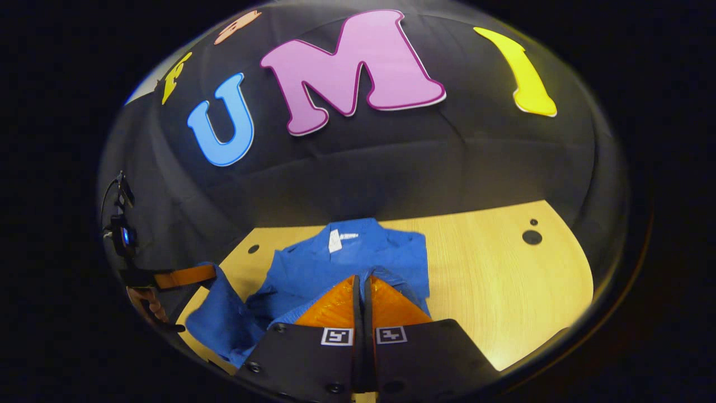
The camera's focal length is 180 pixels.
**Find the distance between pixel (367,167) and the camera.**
40.1 centimetres from the camera.

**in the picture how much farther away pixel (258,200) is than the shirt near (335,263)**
Around 14.9 centimetres deeper.

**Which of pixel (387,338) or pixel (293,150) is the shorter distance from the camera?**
It's pixel (387,338).

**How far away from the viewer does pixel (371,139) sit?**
It's about 34.5 centimetres away.

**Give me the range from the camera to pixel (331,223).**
Roughly 54.8 centimetres.

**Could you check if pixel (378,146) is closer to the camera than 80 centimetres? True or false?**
true

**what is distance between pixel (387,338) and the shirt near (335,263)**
About 35.6 centimetres apart.

